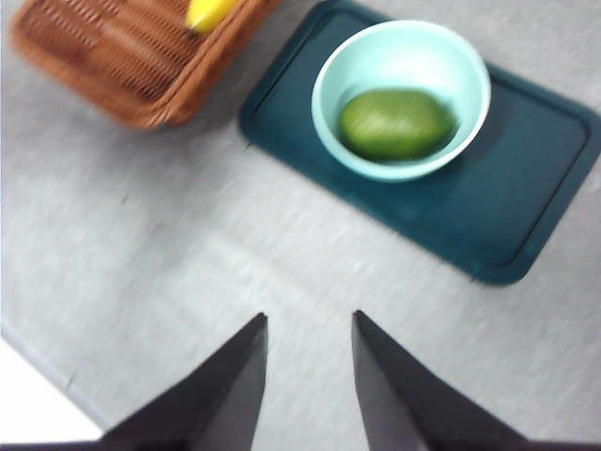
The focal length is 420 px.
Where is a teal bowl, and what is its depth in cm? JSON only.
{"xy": [469, 65], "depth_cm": 30.0}
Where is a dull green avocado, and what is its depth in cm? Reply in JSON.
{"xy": [394, 123], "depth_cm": 30.2}
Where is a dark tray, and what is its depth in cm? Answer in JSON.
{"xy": [546, 178], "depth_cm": 32.4}
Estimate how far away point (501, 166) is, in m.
0.33
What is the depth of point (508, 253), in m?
0.32
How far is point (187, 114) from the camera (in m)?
0.38
